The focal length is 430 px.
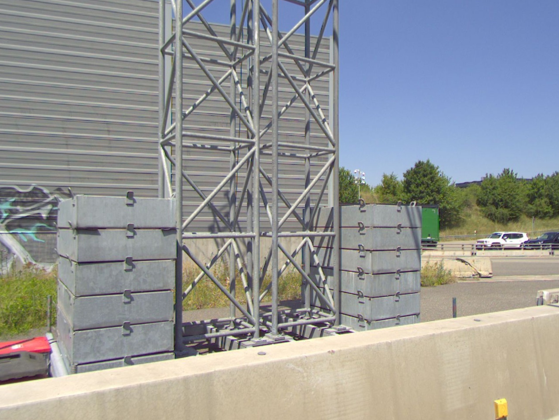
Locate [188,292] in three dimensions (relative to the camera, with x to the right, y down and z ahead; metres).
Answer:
(-1.56, 1.35, 7.33)

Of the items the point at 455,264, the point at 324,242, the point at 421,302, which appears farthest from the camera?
the point at 455,264

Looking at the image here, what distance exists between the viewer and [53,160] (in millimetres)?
8957

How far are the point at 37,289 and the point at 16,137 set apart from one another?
378 centimetres

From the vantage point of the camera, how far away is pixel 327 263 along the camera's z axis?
5.13m

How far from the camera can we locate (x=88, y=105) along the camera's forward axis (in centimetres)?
912

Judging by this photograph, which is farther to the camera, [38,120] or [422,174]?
[422,174]

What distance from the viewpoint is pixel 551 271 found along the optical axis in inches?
521

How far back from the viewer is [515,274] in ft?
40.3

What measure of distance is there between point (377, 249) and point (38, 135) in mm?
7568

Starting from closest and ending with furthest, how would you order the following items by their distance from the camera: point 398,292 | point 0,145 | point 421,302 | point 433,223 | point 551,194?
point 398,292 < point 421,302 < point 0,145 < point 433,223 < point 551,194

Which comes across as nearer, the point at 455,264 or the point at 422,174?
the point at 455,264

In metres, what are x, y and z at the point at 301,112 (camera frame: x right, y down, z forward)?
(0.26, -1.12, 5.20)

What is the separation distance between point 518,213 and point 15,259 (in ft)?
248

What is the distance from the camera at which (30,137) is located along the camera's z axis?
8826mm

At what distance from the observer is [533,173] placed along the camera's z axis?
77012 millimetres

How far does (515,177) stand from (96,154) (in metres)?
76.4

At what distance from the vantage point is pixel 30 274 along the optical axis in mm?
7041

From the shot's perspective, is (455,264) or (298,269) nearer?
(298,269)

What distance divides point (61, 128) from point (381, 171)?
195 ft

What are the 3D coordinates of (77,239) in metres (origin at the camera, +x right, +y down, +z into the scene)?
(-1.46, 0.21, 3.08)

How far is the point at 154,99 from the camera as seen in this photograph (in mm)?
4341

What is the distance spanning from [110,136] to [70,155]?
882mm
